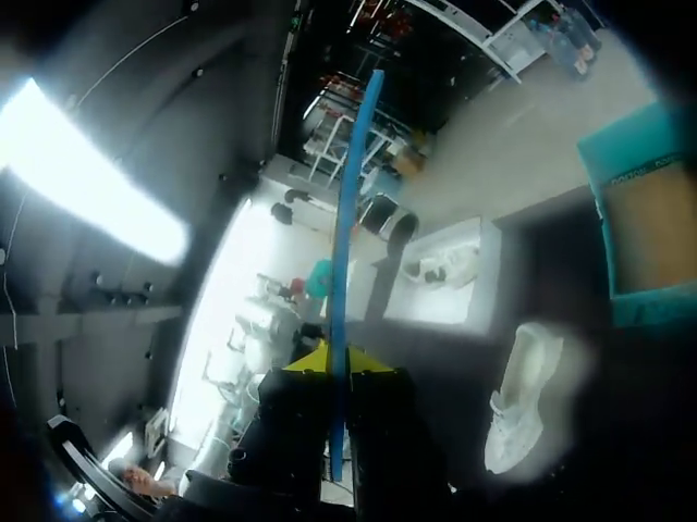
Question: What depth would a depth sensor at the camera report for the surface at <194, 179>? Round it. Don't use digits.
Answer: Three hundred twenty-two centimetres.

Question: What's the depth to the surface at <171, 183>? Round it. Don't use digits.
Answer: Two hundred sixty-three centimetres.

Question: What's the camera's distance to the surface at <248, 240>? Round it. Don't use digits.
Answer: Four hundred forty-four centimetres.

